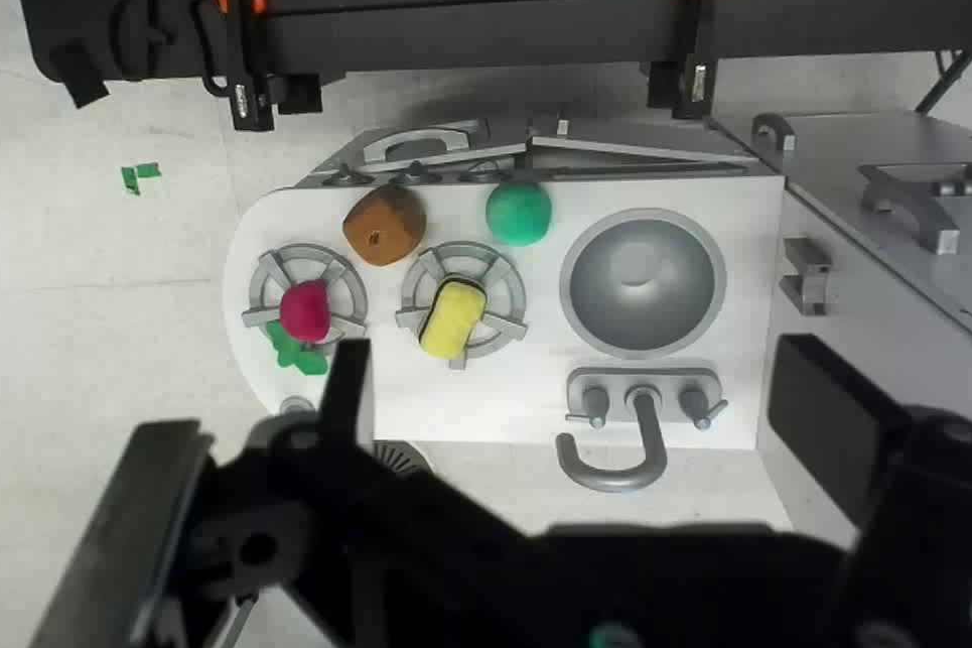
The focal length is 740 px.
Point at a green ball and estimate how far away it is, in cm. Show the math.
Location: (518, 208)
Endpoints: (486, 214), (550, 214)
Apparent span = 550 - 486 = 64 px
Real span ~ 6.2 cm
Depth = focal length * real span / apparent span = 740 * 6.2 / 64 = 71.7 cm
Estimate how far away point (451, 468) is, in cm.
147.7
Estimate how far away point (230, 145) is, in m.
1.250
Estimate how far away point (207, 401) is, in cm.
144.7
